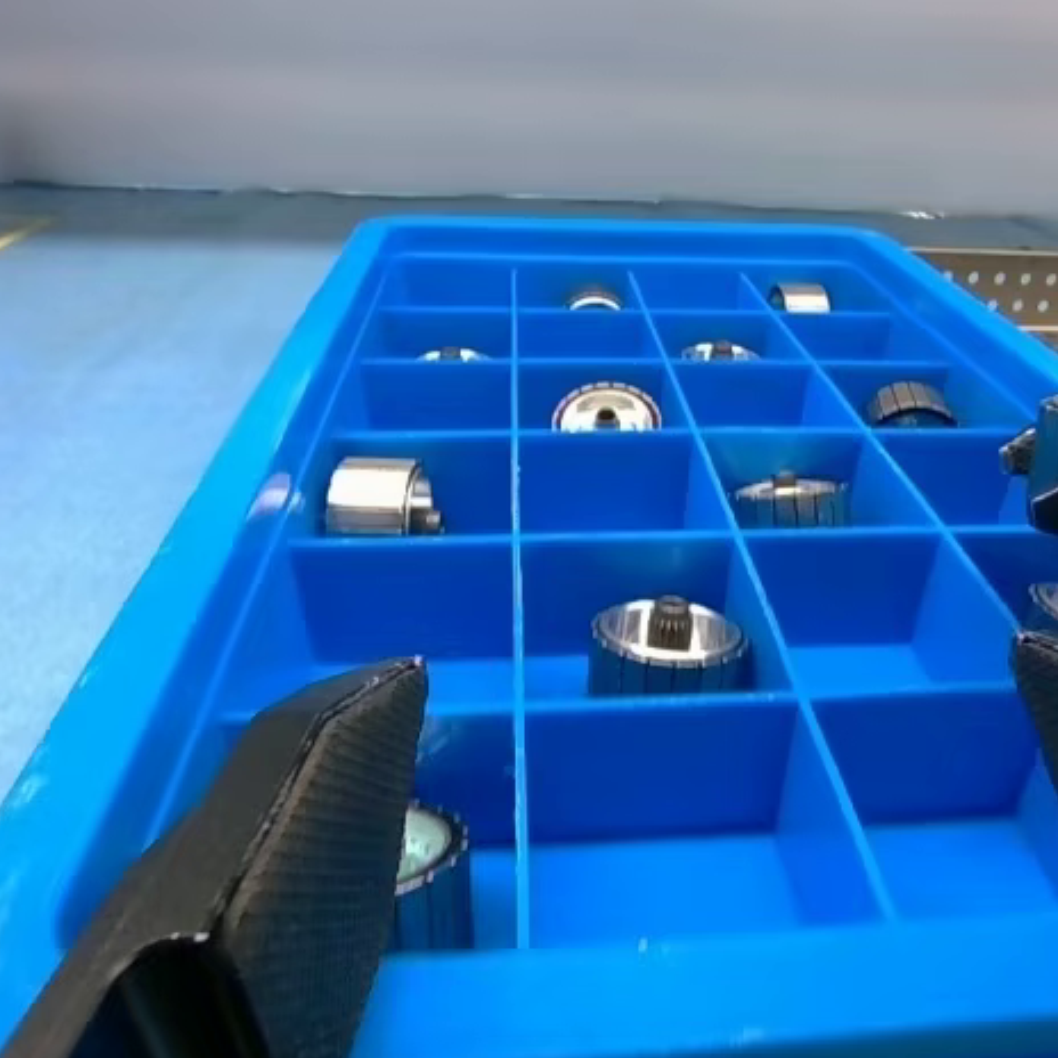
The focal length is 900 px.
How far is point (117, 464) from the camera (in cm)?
30.8
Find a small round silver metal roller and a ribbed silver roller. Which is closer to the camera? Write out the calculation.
Small round silver metal roller: pixel (657, 648), depth ≈ 18.6 cm
Ribbed silver roller: pixel (783, 500), depth ≈ 24.1 cm
Comparison: 18.6 < 24.1
Answer: small round silver metal roller
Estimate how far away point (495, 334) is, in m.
0.311
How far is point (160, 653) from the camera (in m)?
0.129
